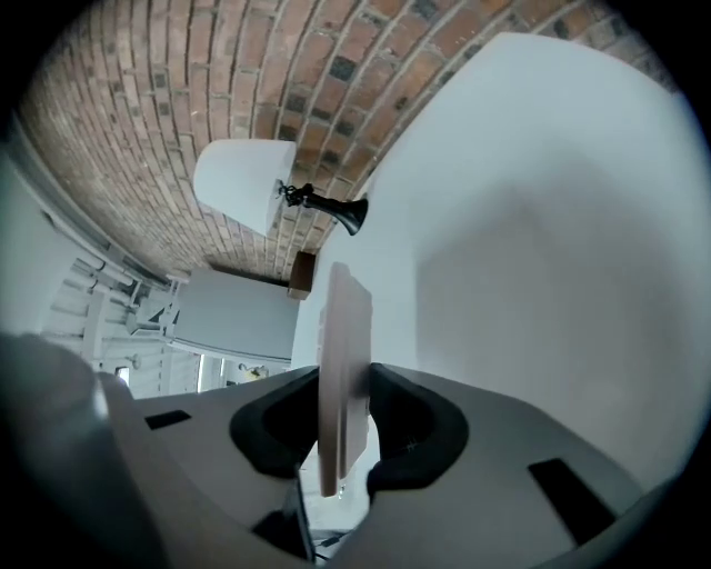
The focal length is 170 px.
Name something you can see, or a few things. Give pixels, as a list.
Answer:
- calculator (339, 333)

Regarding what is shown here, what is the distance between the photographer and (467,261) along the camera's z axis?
0.14m

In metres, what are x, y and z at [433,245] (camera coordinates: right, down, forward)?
(0.095, -0.040, 0.185)

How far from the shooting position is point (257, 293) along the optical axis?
3.364 feet

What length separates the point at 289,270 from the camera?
3.433ft

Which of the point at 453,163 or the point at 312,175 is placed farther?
the point at 312,175

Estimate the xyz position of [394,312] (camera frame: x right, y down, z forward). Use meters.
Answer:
(0.057, 0.046, 0.223)

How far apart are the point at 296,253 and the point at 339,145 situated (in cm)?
60.2

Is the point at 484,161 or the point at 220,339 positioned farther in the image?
the point at 220,339

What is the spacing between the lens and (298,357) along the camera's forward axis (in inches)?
27.97

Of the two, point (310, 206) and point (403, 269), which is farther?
point (310, 206)

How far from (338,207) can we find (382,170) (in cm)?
13.5

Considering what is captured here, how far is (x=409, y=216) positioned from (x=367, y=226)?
0.14 m

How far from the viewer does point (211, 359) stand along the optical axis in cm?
344.0

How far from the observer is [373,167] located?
38.1cm

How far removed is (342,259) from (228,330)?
93.0cm

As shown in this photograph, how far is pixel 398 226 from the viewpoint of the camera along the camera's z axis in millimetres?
255

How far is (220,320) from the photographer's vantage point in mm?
868
